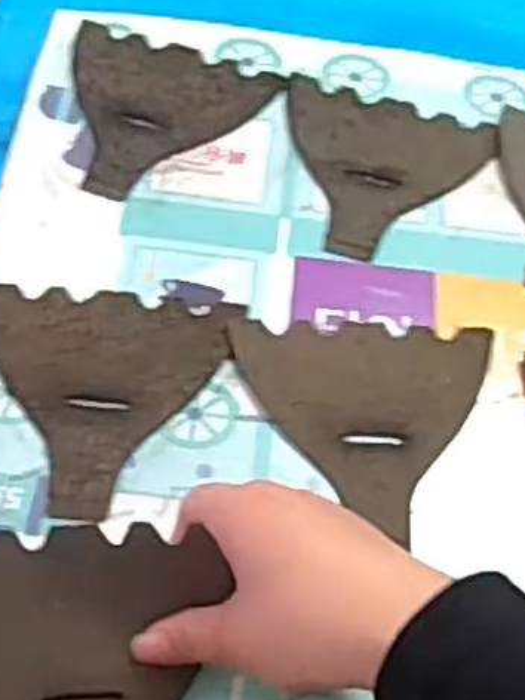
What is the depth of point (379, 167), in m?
0.558
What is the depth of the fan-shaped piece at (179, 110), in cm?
57.3
